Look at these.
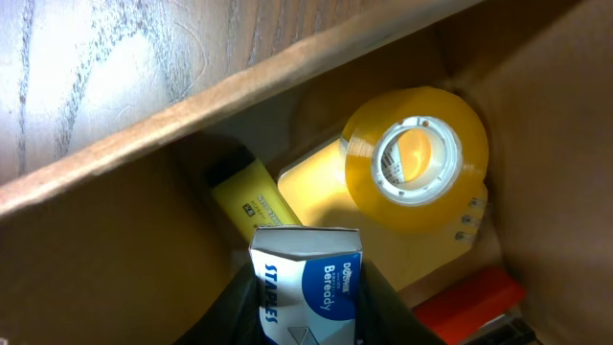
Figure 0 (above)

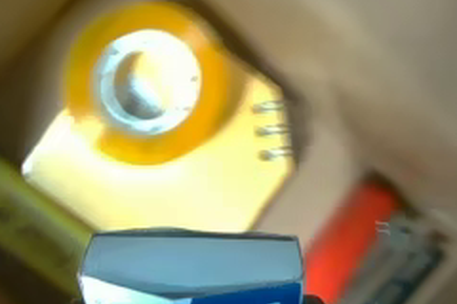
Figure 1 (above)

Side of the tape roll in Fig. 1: left.
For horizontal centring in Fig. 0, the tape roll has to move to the left.
